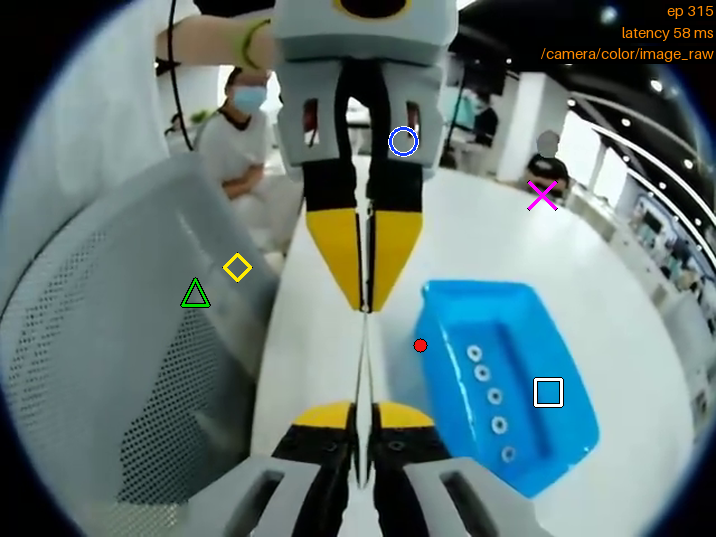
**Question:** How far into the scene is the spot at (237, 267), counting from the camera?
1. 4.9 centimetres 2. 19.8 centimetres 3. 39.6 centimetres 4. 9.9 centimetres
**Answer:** 2.

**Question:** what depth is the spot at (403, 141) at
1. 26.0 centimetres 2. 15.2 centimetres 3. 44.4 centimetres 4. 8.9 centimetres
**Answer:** 4.

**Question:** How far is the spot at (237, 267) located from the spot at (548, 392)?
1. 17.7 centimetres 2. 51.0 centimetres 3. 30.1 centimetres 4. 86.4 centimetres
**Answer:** 3.

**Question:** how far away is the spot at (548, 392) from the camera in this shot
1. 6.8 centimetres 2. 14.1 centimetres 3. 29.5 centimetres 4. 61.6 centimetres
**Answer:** 2.

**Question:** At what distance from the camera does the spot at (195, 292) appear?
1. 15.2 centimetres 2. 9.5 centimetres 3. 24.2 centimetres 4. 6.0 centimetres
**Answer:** 1.

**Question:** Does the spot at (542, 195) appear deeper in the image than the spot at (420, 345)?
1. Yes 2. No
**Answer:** 1.

